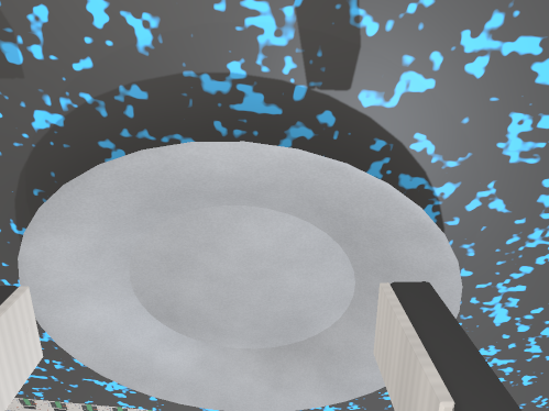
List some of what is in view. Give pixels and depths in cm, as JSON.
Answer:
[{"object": "plate", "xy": [229, 273], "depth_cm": 17.5}]

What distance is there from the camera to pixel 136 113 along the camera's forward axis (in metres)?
0.13

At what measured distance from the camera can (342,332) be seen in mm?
197

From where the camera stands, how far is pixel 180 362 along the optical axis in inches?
8.31

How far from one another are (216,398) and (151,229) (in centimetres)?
11.0

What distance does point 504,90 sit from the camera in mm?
125

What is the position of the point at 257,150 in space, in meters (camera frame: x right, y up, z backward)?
(-0.005, 0.015, -0.117)

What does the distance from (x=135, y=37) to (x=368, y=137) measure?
0.07 metres

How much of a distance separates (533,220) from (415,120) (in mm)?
65

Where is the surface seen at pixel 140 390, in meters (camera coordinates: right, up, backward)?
(-0.066, -0.091, -0.213)

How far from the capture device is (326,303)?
0.19m

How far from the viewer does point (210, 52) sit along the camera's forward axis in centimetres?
11.8

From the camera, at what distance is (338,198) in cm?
13.5

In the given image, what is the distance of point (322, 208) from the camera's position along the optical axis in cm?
14.2
